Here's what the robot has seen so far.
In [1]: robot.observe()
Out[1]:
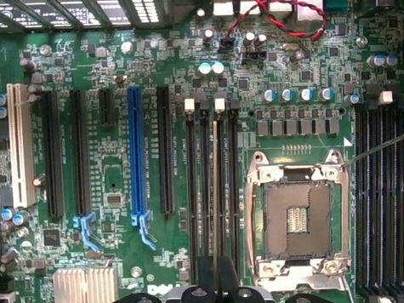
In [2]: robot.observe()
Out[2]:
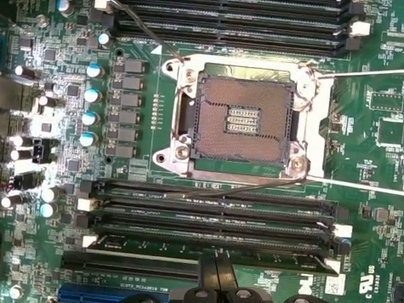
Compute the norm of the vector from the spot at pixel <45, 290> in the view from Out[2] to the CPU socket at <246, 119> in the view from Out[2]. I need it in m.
0.165 m
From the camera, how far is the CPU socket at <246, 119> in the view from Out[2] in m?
0.206 m
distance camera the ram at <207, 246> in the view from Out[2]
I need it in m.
0.206 m
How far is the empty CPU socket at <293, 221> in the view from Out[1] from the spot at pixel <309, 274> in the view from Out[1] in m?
0.040 m
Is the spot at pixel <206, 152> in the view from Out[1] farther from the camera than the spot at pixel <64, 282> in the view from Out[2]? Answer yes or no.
Yes
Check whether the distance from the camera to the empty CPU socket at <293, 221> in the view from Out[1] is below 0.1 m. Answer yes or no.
No
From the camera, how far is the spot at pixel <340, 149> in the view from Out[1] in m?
0.251 m
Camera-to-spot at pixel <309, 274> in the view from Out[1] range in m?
0.251 m
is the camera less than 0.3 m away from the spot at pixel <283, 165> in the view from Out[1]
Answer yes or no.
Yes
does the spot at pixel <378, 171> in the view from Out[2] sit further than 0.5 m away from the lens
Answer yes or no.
No
